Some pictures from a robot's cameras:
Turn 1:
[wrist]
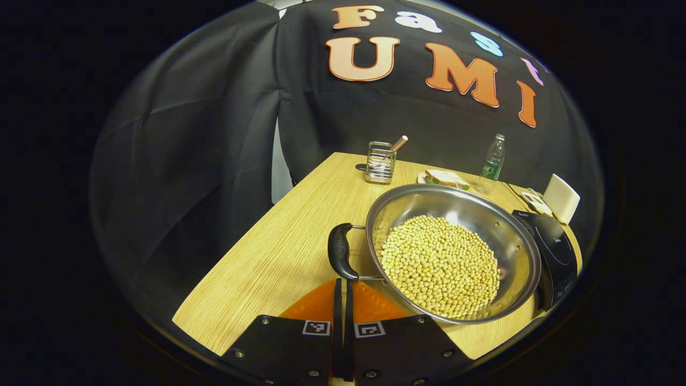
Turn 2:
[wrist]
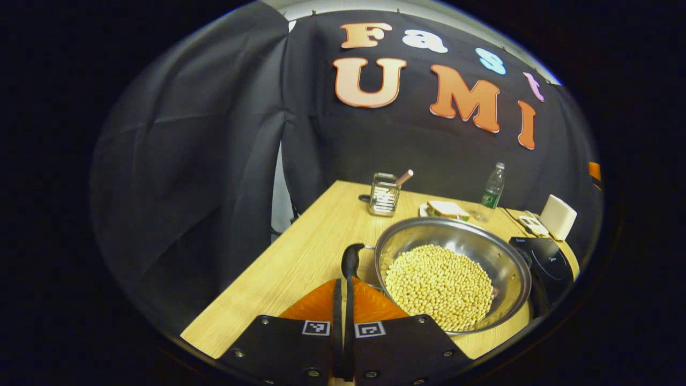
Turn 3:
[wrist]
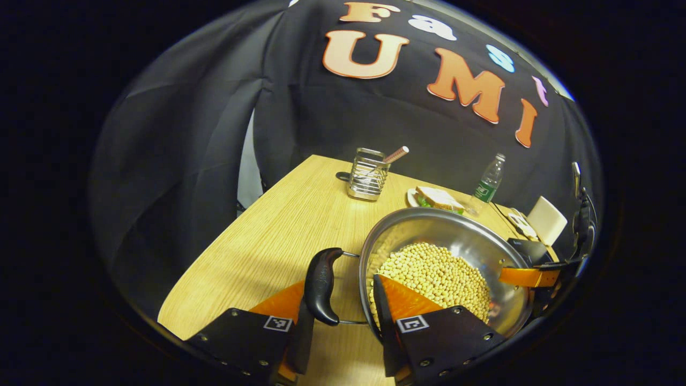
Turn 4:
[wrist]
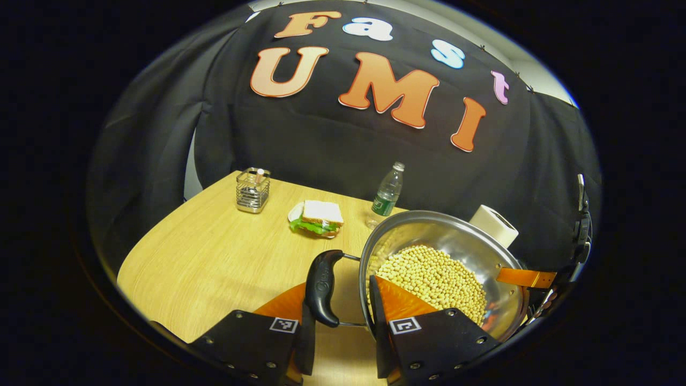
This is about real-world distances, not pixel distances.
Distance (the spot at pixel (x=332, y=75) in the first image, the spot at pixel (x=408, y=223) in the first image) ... 72 cm
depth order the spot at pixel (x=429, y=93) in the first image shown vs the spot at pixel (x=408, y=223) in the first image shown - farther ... the spot at pixel (x=429, y=93) in the first image shown
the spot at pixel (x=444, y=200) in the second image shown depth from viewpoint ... 60 cm
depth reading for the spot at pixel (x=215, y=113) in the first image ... 39 cm
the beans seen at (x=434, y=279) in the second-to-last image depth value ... 19 cm
